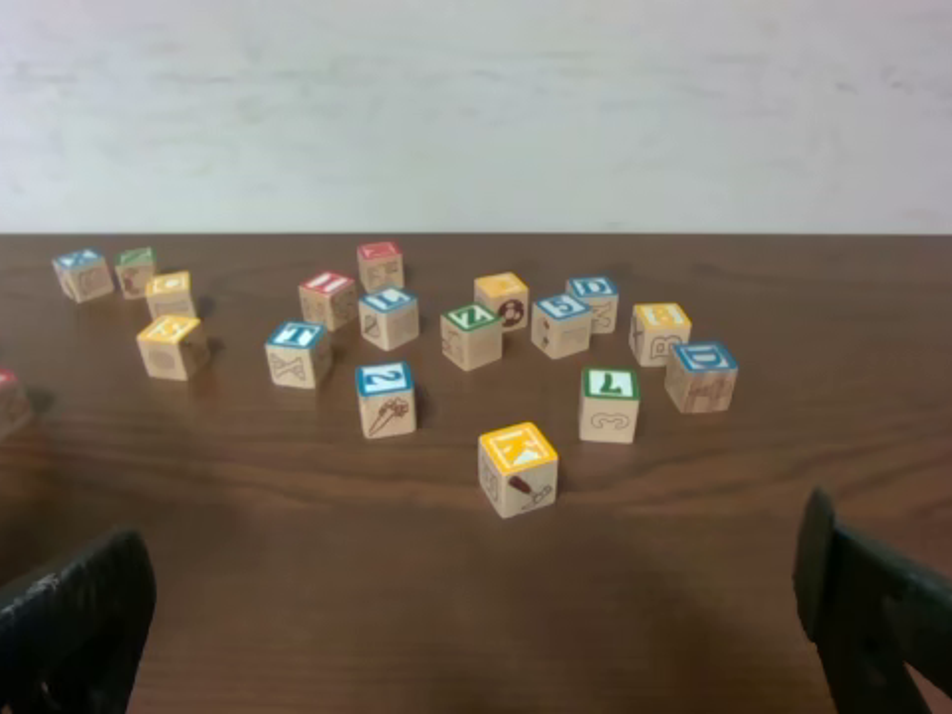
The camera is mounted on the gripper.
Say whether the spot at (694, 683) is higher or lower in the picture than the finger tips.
Lower.
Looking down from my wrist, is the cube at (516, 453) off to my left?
No.
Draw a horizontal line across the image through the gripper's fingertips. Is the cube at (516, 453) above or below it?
Above.
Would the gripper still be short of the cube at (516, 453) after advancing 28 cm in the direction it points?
No.
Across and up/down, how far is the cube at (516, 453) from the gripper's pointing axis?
Right 2.2 cm and down 10.1 cm.
